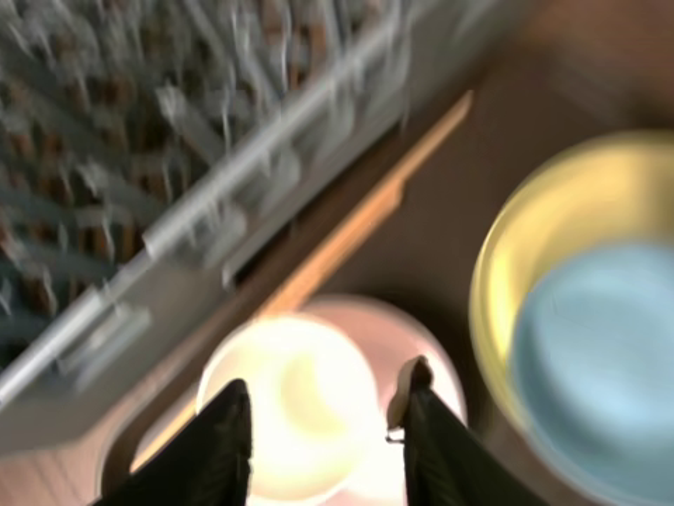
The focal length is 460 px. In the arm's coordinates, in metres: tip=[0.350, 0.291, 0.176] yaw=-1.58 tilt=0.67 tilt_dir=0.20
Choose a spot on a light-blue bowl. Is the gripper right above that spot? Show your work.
Light-blue bowl: pixel (642, 360)
Going straight down, the gripper lands at: (372, 379)
Offset right in the image ≈ 0.146 m
Offset up in the image ≈ 0.011 m
Image right, in the arm's axes = (cos(yaw), sin(yaw)) = (cos(-1.58), sin(-1.58)) = (-0.009, -1.000)
Image up, in the arm's axes = (-sin(yaw), cos(yaw)) = (1.000, -0.009)
Move = offset right × image right + offset up × image up = 0.146 × (-0.009, -1.000) + 0.011 × (1.000, -0.009) = (0.010, -0.146) m
Target = tip + move = (0.350, 0.291) + (0.010, -0.146) = (0.360, 0.145) m
Length of the move = √(0.010² + (-0.146)²) = 0.146 m
Lined up (within 0.02 m)? 0.146 ≥ 0.02, so no
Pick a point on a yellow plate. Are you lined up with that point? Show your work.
Yellow plate: pixel (639, 184)
Going straight down, the gripper lands at: (372, 379)
Offset right in the image ≈ 0.155 m
Offset up in the image ≈ 0.108 m
Image right, in the arm's axes = (cos(yaw), sin(yaw)) = (cos(-1.58), sin(-1.58)) = (-0.009, -1.000)
Image up, in the arm's axes = (-sin(yaw), cos(yaw)) = (1.000, -0.009)
Move = offset right × image right + offset up × image up = 0.155 × (-0.009, -1.000) + 0.108 × (1.000, -0.009) = (0.107, -0.156) m
Target = tip + move = (0.350, 0.291) + (0.107, -0.156) = (0.457, 0.135) m
Length of the move = √(0.107² + (-0.156)²) = 0.189 m
Lined up (within 0.02 m)? 0.189 ≥ 0.02, so no
